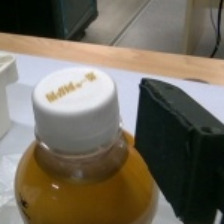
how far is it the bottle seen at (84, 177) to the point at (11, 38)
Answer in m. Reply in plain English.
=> ~0.523 m
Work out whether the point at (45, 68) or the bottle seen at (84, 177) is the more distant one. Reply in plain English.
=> The point at (45, 68), by depth.
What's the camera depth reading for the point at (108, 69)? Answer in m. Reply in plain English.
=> It's 0.445 m away.
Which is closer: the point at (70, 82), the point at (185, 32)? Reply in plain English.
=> Should be the point at (70, 82).
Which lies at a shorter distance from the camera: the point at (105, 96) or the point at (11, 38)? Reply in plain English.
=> The closer one is the point at (105, 96).
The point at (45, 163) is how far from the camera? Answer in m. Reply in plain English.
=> Close to 0.118 m.
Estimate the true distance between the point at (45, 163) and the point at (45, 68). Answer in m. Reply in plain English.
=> Somewhere around 0.350 m.
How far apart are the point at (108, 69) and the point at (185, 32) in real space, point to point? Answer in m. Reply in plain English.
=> Best guess: 1.261 m.
